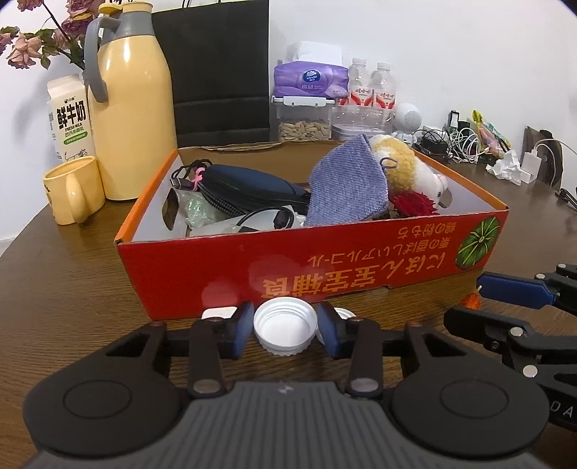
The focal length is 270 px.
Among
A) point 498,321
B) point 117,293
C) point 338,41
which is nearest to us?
point 498,321

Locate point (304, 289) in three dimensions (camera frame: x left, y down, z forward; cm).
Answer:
(-1.2, 3.3, 18.4)

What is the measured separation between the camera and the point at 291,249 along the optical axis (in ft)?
0.527

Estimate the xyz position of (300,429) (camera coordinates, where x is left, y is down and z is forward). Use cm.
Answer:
(-0.3, 3.9, 4.5)

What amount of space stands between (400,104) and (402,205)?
0.481 m

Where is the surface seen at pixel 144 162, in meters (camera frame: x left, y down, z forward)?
(0.206, -0.113, 0.339)

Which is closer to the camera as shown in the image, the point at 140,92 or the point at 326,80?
the point at 140,92

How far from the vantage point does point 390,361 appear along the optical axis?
150 millimetres

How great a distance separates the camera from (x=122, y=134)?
30.3 centimetres

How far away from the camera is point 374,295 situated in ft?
0.670

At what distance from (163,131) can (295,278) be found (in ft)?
1.038

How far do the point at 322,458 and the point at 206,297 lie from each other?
146mm

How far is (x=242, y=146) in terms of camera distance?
338mm

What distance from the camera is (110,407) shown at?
0.043m

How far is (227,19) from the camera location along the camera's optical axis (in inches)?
13.89

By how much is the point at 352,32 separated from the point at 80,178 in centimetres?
63.4

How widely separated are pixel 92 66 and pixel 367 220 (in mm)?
362

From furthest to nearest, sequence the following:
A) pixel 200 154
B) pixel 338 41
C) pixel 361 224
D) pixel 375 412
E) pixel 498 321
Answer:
pixel 338 41 → pixel 200 154 → pixel 361 224 → pixel 498 321 → pixel 375 412

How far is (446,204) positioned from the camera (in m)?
0.283

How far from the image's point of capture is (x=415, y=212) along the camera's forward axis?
0.780 ft

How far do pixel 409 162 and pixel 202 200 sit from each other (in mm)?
209

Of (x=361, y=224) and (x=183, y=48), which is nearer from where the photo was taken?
(x=361, y=224)

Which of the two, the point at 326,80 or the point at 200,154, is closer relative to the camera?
the point at 200,154
